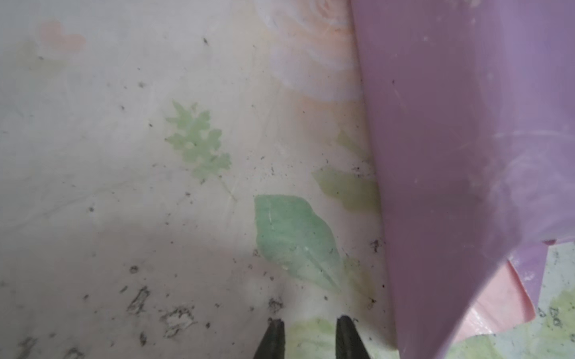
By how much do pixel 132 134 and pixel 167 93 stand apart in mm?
22

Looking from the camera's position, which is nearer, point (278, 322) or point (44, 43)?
point (278, 322)

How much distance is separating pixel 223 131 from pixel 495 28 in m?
0.10

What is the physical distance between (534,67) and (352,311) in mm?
108

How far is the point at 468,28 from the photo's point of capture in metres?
0.07

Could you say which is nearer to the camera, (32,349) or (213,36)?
(32,349)

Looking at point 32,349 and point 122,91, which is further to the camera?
point 122,91

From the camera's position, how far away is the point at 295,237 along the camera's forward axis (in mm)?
124

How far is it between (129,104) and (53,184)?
3.9 centimetres

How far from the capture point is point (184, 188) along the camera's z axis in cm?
11.9

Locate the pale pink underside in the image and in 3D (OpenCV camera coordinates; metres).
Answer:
[494,307], at (0.115, 0.067, 0.138)

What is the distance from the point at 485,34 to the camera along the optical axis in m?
0.07

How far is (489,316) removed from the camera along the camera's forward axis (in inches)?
5.37

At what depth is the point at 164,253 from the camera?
112mm

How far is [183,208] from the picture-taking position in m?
0.12

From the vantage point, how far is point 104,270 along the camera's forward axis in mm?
107

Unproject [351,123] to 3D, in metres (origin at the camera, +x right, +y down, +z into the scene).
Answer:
(0.035, -0.028, 0.142)

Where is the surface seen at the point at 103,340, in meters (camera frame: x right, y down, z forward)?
(-0.065, 0.054, 0.103)
